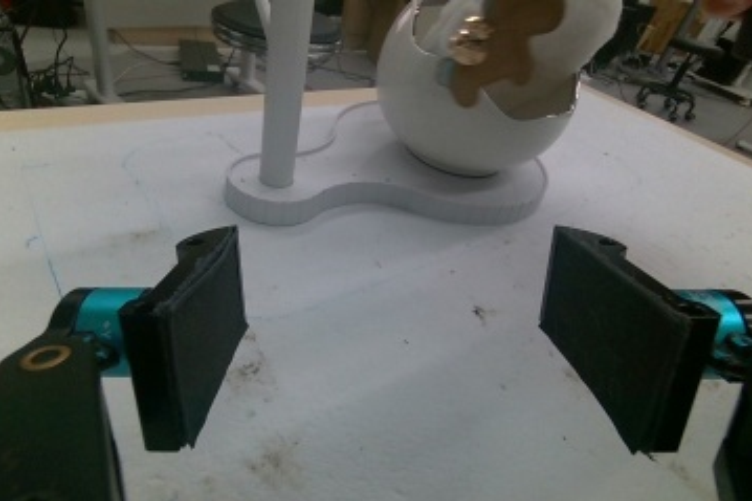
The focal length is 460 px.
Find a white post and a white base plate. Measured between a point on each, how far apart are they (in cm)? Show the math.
White post: at (288, 30), depth ≈ 21.2 cm
White base plate: at (361, 172), depth ≈ 29.2 cm
Gap in the image plane ≈ 6.5 cm
Depth gap = 29.2 − 21.2 = 8.0 cm
Straight-line distance = √(gap in the image plane² + depth gap²) = √(6.5² + 8.0²) = 10.3 cm
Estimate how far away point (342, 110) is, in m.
0.370
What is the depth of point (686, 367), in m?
0.071
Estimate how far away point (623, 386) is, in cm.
8.3
